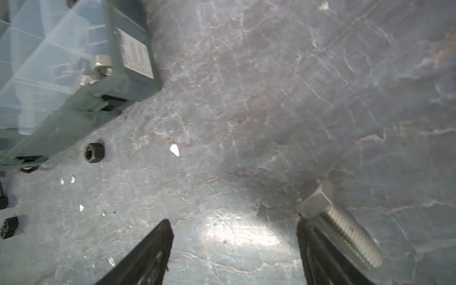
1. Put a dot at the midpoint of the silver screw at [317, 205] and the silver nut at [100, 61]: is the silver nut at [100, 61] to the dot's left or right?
left
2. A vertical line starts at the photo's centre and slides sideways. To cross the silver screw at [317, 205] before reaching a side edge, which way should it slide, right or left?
right
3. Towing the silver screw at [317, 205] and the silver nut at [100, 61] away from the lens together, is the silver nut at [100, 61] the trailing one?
no
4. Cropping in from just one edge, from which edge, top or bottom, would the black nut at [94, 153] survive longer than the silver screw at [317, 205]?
bottom
